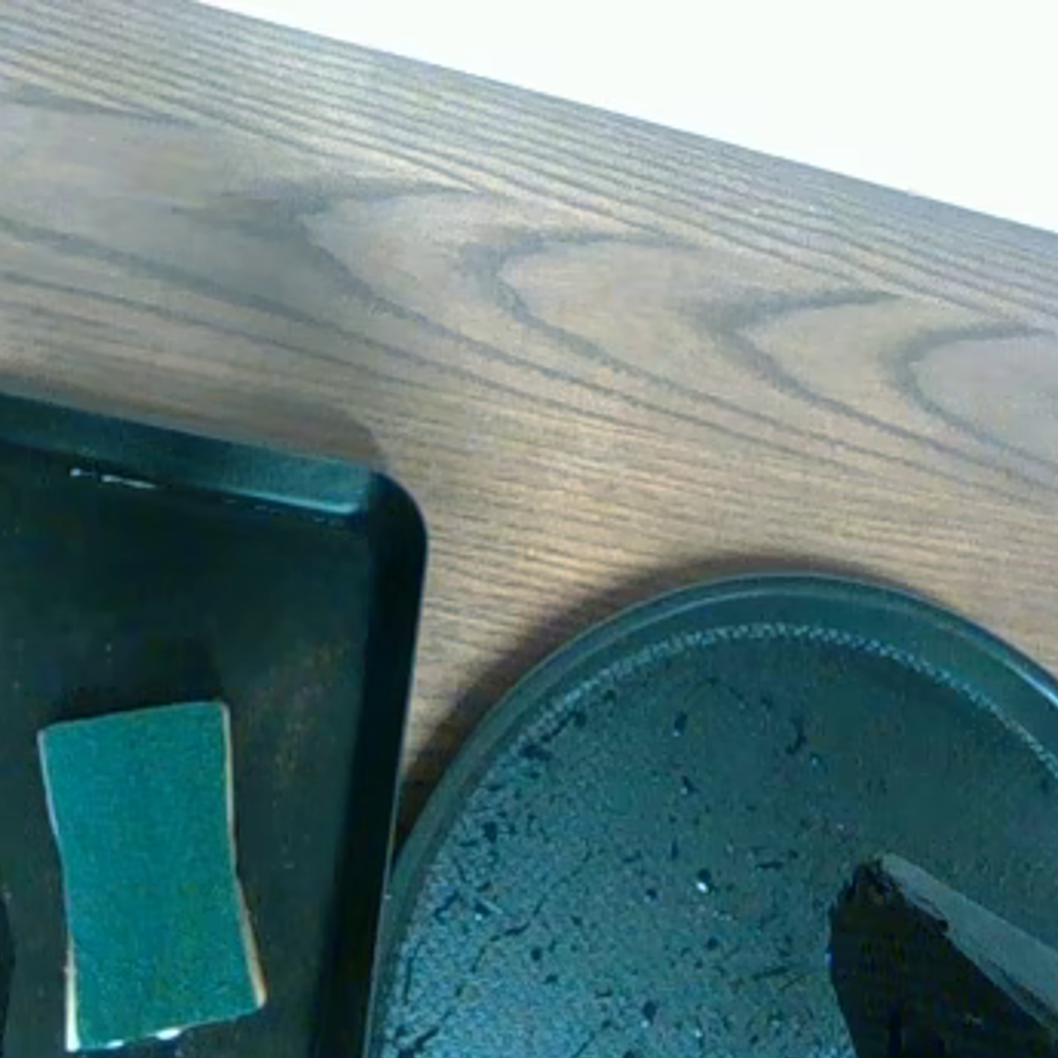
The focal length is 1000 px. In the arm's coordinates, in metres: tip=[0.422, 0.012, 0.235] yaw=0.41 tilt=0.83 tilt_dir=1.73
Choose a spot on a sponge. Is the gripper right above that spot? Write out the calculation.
Sponge: pixel (148, 869)
Going straight down, the gripper lands at: (220, 904)
Gap right in the image ≈ -0.021 m
Gap up in the image ≈ 0.009 m
Image right, in the arm's axes = (cos(yaw), sin(yaw)) = (cos(0.41), sin(0.41)) = (0.917, 0.399)
Image up, in the arm's axes = (-sin(yaw), cos(yaw)) = (-0.399, 0.917)
Move = gap right × image right + gap up × image up = -0.021 × (0.917, 0.399) + 0.009 × (-0.399, 0.917) = (-0.023, 0.000) m
Target = tip + move = (0.422, 0.012) + (-0.023, 0.000) = (0.399, 0.012) m
Distance to move = √((-0.023)² + 0.000²) = 0.023 m
Lined up (within 0.02 m)? 0.023 ≥ 0.02, so no
